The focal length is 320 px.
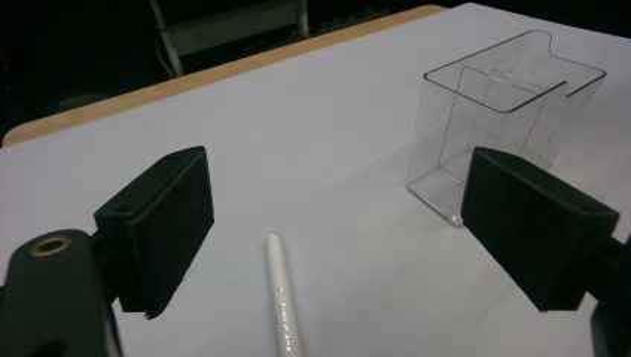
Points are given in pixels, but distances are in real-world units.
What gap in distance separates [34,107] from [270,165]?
2.008 metres

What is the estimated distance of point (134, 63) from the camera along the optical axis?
68.87 inches

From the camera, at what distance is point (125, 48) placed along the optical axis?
1687mm

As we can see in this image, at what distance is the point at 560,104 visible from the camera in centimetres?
20.8

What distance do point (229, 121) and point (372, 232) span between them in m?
0.225

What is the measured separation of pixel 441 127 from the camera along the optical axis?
0.213 meters

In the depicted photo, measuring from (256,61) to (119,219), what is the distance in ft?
1.722

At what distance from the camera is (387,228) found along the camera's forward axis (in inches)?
9.86

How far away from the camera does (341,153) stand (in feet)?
1.053

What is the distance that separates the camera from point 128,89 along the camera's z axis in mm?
1845

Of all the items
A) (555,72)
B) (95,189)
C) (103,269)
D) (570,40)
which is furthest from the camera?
(570,40)

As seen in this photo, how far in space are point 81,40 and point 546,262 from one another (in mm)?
2114

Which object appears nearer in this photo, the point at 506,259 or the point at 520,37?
the point at 506,259

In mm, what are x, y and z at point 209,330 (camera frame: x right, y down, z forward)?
(-67, 96, 202)

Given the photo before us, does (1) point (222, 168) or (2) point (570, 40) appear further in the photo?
(2) point (570, 40)

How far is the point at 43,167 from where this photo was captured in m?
0.343

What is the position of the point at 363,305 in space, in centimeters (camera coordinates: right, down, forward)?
(3.1, 8.1, 20.7)
